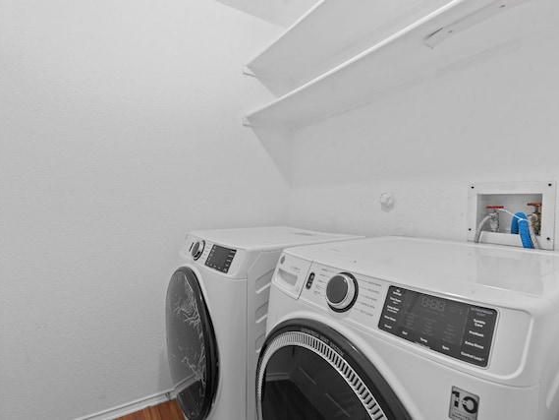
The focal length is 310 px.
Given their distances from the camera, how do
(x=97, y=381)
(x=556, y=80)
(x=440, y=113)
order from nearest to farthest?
(x=556, y=80)
(x=440, y=113)
(x=97, y=381)

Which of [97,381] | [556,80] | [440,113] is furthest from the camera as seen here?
[97,381]

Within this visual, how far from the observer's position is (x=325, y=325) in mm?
697

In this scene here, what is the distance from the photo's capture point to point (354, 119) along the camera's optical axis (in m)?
1.68

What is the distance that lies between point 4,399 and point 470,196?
217 cm

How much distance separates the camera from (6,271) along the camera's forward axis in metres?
1.34

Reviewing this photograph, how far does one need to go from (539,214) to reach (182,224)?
62.9 inches

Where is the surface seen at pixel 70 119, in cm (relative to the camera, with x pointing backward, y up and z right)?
(-147, 44, -102)

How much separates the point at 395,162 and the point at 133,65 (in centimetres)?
145

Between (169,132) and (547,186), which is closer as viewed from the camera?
(547,186)

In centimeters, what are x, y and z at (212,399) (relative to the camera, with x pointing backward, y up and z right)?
(-110, -68, -24)

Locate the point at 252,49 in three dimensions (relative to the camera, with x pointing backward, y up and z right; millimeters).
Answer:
(-2002, 1043, -174)

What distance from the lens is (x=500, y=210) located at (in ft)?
3.71

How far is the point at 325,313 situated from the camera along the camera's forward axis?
707 mm

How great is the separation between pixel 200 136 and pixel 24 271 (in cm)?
110

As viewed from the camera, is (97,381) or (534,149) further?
(97,381)

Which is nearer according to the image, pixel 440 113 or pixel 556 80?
pixel 556 80

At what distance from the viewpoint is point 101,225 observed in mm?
1556

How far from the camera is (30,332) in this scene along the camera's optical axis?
4.61 ft

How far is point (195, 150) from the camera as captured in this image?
181 centimetres

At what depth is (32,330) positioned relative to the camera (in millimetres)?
1410

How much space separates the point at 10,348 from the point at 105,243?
1.95 feet

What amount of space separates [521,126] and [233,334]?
1.21 m
